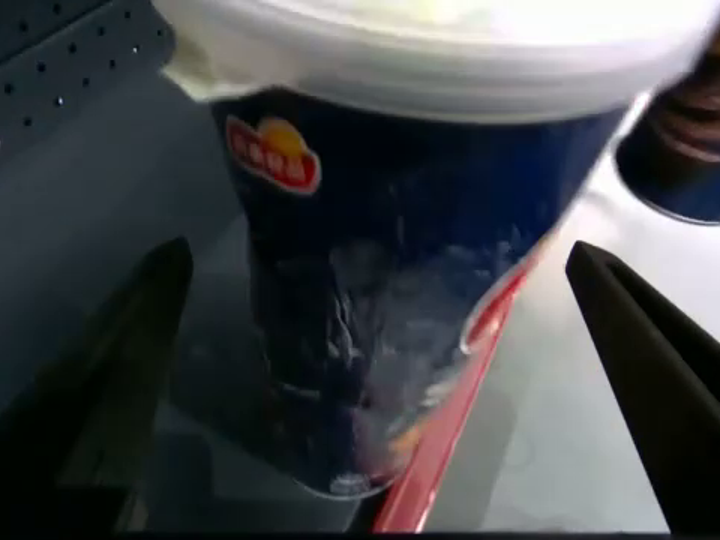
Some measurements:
<question>How much farther than pixel (x=108, y=398) is pixel (x=273, y=518) from the camera? Give it in centimetres. A rough figure will do.</question>
<answer>approximately 12 centimeters</answer>
<question>How much farther than pixel (x=203, y=417) is pixel (x=120, y=137) from the camera? Give it in centimetres. A rough figure will do.</question>
<answer>approximately 11 centimeters</answer>
<question>How much farther than pixel (x=360, y=452) is pixel (x=206, y=261) from the camera? Give it in centimetres. A rough figure will do.</question>
<answer>approximately 12 centimeters</answer>
<question>Not the pixel distance, the real one: how far is pixel (x=273, y=518) from pixel (x=206, y=261)? Give it in centimetres. A rough figure will do.</question>
<answer>approximately 14 centimeters</answer>
<question>How far off is pixel (x=360, y=452) from pixel (x=120, y=137)? Give it in centimetres. A rough figure will do.</question>
<answer>approximately 29 centimeters</answer>
<question>In this photo, does pixel (x=161, y=177) lie less than 10 centimeters from the point the shot was taken from? (Y/N)</question>
<answer>N</answer>
